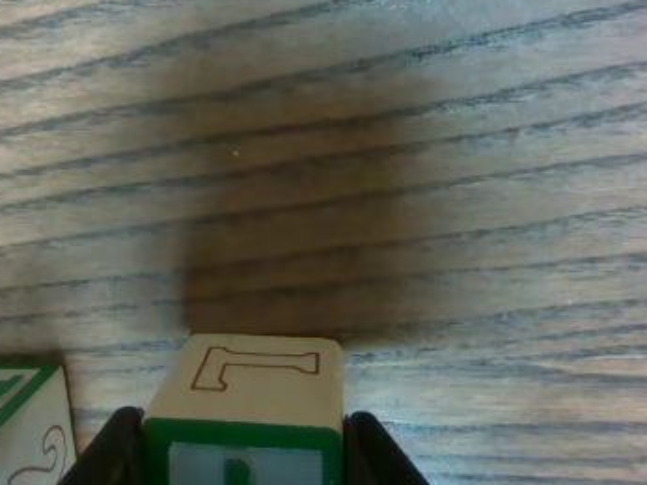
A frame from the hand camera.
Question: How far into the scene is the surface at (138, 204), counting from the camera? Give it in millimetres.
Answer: 110 millimetres

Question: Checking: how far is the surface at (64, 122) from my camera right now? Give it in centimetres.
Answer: 10.6 centimetres

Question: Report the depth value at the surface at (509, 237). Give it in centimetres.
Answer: 11.1 centimetres

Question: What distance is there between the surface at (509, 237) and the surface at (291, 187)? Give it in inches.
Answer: 1.6 inches

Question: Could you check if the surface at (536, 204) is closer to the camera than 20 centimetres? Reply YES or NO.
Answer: YES

